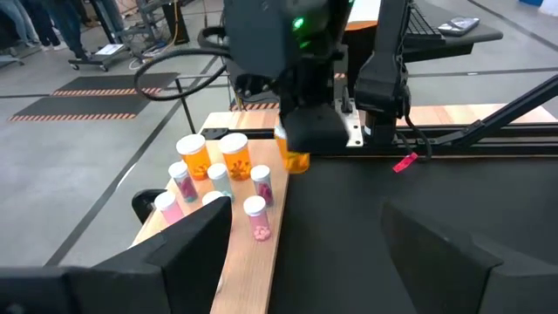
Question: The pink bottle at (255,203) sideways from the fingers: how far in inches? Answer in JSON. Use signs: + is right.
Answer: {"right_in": -1.7}

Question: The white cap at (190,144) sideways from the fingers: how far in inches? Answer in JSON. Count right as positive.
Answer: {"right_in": -6.1}

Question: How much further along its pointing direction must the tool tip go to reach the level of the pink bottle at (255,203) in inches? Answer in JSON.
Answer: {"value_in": 8.0}

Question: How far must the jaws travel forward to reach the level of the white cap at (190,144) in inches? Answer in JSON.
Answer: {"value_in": 13.0}

